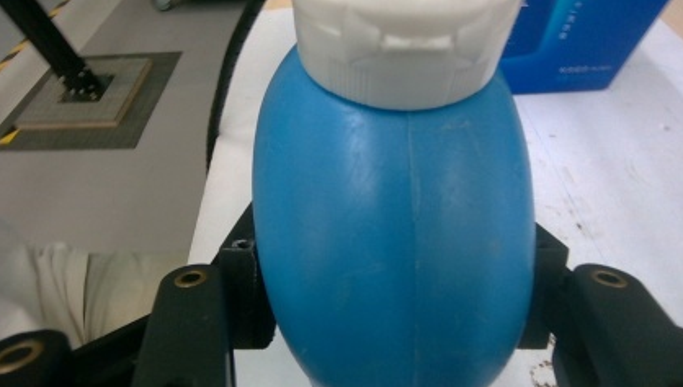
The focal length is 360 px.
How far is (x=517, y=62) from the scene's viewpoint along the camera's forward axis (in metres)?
0.319

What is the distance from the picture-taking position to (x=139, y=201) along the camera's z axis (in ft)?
3.745

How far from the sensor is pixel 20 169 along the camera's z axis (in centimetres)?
126.5

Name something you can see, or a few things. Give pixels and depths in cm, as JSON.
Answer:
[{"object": "bottle", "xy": [392, 244], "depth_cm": 5.6}]

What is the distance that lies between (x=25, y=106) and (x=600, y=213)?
75.99 inches

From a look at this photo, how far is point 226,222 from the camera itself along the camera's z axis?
282 millimetres

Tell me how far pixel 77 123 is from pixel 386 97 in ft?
5.531

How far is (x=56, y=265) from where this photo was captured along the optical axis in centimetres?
38.8

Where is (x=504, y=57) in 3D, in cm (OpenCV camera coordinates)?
(14.5, -12.1, 31.5)

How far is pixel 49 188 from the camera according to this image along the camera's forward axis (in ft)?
3.943

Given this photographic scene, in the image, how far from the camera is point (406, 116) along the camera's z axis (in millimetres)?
57

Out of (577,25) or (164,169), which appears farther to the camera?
(164,169)

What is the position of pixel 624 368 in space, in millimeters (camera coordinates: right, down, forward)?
(38, 23, 47)

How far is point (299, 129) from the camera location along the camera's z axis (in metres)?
0.061

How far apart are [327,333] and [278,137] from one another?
0.035 m

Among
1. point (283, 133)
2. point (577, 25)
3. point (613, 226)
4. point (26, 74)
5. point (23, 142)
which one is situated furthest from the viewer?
point (26, 74)

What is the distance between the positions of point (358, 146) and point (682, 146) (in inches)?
14.84
